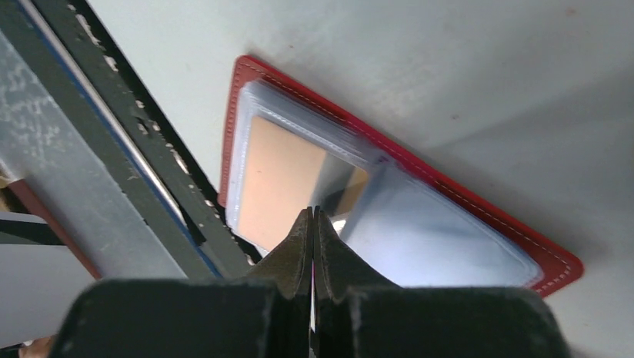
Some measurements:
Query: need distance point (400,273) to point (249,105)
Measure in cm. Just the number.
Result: 10.1
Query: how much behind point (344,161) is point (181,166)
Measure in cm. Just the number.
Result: 9.9
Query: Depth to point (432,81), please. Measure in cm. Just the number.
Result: 11.3
